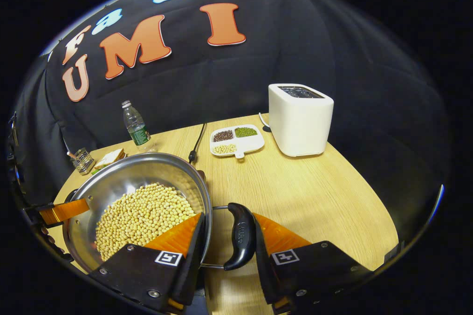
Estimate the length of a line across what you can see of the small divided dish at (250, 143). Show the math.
Real span ≈ 16.1 cm
Opposite edges: (209, 146), (263, 138)
Apparent span = sqrt((263 - 209)^2 + (146 - 138)^2) = 55 px
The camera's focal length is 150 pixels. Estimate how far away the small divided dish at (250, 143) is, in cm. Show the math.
Depth = focal length * real span / apparent span = 150 * 16.1 / 55 = 43.9 cm
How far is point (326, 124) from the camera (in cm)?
26.6
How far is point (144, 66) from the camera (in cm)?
48.6
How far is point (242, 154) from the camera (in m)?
0.372
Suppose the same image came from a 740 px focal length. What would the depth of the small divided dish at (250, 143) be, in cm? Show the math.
Depth = focal length * real span / apparent span = 740 * 16.1 / 55 = 216.6 cm
